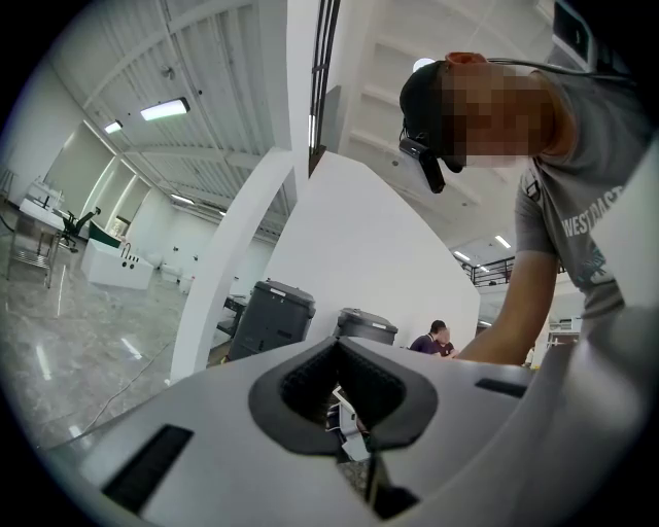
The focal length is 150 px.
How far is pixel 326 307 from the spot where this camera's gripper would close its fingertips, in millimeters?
1968

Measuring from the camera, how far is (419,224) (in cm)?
253.1

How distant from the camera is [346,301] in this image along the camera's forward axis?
2.062m

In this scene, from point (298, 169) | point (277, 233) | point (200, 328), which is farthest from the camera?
point (277, 233)

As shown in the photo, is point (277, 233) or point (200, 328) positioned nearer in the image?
point (200, 328)

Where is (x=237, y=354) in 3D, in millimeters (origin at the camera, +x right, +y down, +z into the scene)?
(-763, 744, 1040)

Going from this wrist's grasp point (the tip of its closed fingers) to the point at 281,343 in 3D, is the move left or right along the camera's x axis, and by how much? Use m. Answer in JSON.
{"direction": "left", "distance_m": 0.395}

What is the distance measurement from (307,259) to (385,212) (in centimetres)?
152.8

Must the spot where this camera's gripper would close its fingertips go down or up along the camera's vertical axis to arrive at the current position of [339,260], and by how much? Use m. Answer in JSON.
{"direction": "up", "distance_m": 0.087}

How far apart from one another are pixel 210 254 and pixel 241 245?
26.4cm

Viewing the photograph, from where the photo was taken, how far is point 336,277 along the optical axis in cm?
211.5

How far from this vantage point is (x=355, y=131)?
4144mm

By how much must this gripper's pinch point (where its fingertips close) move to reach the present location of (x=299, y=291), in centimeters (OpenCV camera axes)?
(-31.3, 21.8, 132.7)

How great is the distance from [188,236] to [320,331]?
578.4cm

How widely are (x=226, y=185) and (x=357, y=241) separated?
310.5cm

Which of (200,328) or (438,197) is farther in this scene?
(438,197)

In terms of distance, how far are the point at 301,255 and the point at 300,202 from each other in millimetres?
873

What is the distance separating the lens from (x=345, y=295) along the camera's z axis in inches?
81.70

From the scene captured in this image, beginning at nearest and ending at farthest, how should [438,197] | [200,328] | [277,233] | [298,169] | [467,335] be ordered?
1. [200,328]
2. [298,169]
3. [467,335]
4. [277,233]
5. [438,197]

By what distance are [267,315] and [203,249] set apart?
5.040m

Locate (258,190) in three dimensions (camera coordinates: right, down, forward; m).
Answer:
(-0.641, -0.643, 1.229)

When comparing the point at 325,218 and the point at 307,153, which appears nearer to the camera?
the point at 307,153

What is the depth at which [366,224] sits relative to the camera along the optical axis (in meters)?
2.363

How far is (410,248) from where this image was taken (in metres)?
2.396

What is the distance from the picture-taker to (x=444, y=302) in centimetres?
230.7

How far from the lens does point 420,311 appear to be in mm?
2202

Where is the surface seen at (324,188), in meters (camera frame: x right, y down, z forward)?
(-0.107, -1.228, 2.405)
